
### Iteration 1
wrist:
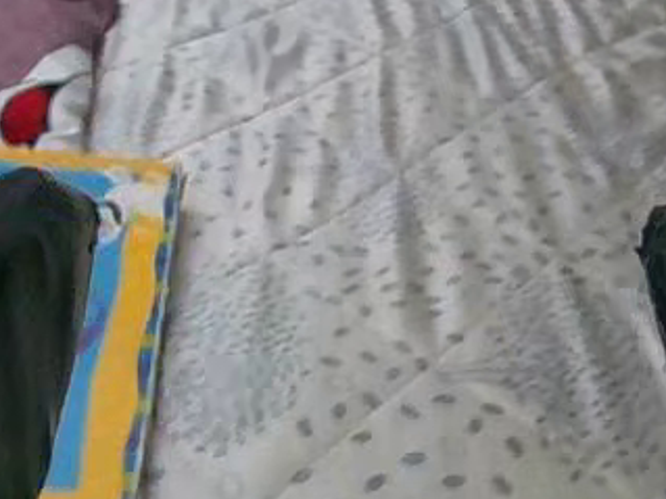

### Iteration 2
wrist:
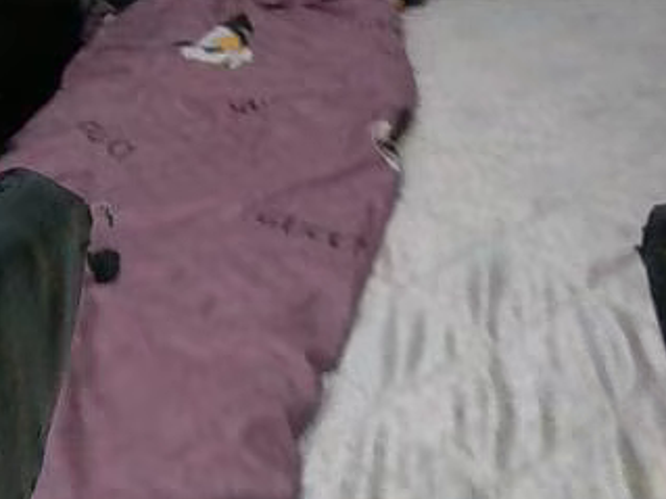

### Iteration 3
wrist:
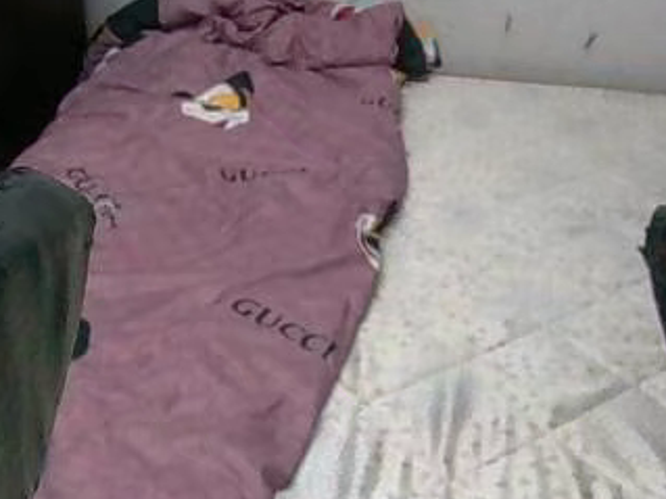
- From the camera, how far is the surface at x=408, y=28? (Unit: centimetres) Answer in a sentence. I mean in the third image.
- The surface at x=408, y=28 sits 118.4 centimeters from the camera.
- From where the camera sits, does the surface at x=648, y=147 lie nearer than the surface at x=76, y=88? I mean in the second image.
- Yes
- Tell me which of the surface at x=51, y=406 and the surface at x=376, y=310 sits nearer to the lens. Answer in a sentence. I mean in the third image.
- Measured from the camera, the closer of the surface at x=51, y=406 and the surface at x=376, y=310 is the surface at x=51, y=406.
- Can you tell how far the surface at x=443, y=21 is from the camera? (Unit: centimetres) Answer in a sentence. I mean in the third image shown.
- In camera coordinates, the surface at x=443, y=21 has a depth of 124.8 centimeters.
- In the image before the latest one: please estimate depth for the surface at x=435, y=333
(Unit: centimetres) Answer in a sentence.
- From where the picture was taken, the surface at x=435, y=333 is about 60.9 centimeters away.
